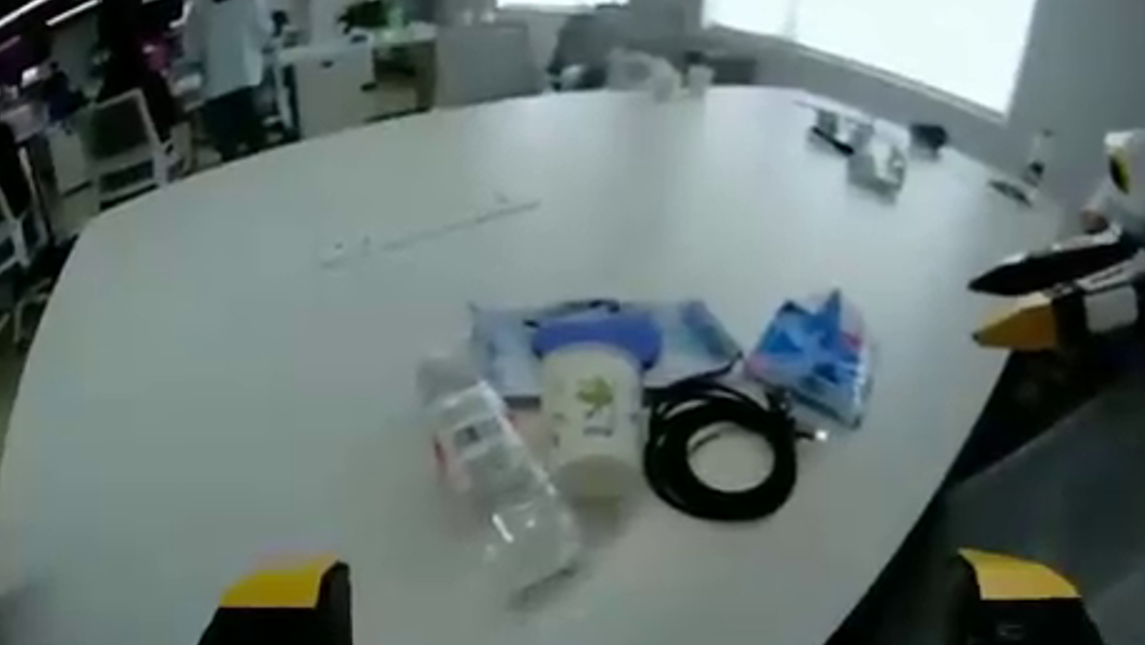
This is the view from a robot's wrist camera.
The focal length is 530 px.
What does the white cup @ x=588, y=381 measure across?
5.7cm or so.

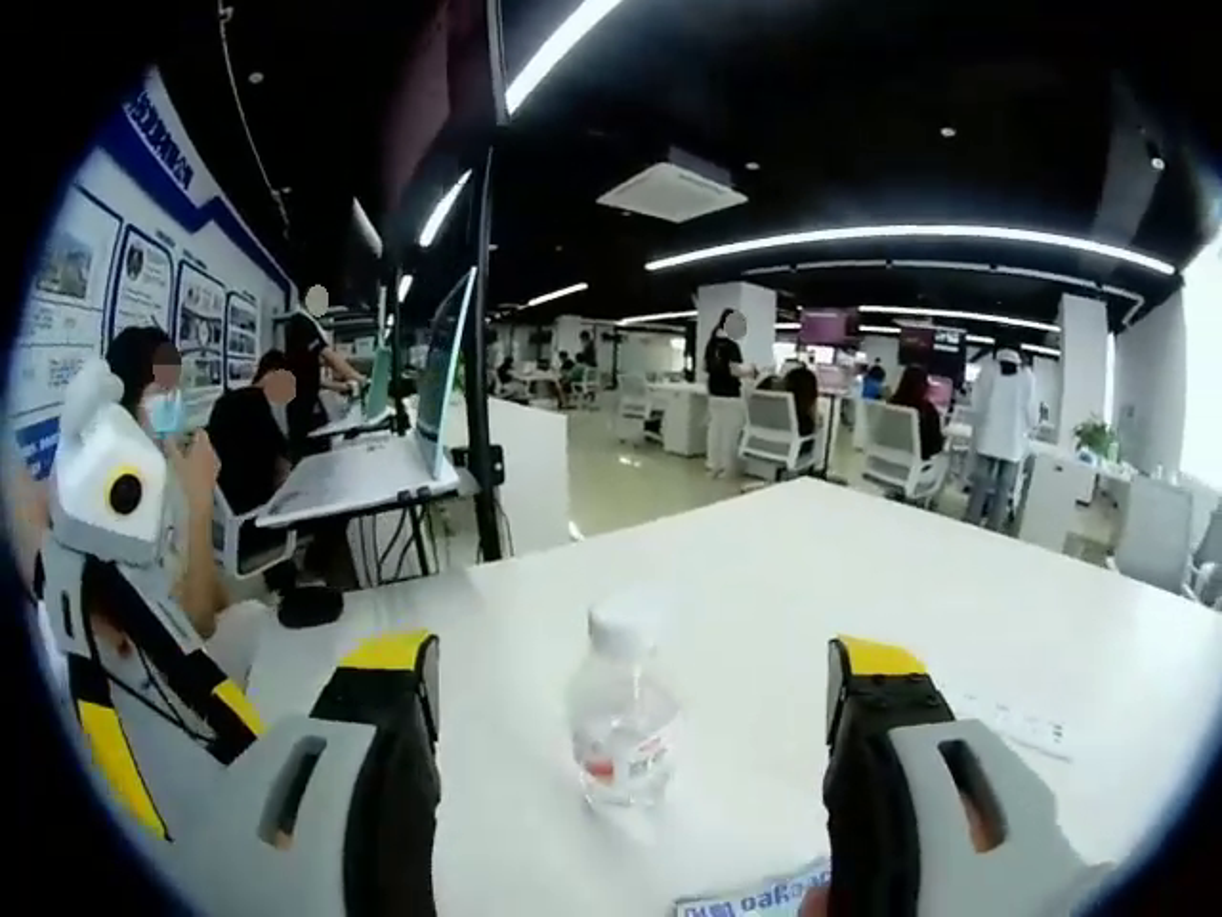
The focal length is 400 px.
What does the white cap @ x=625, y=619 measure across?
3.1cm or so.

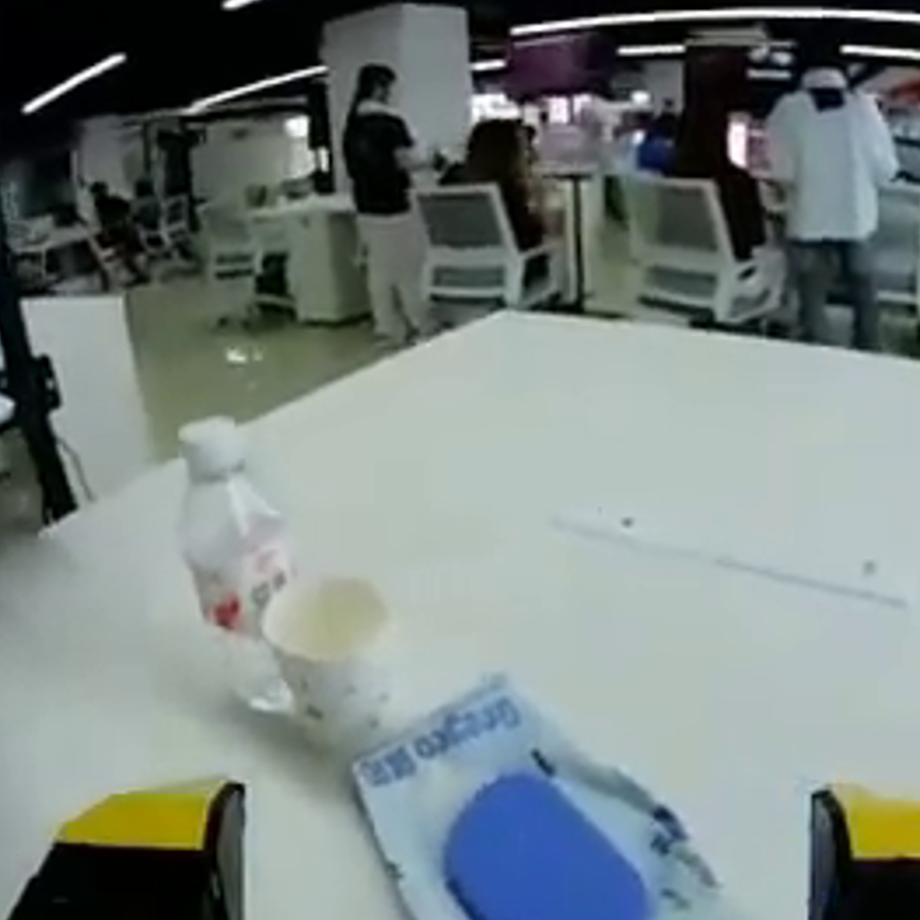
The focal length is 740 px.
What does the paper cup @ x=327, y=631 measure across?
5.6cm or so.

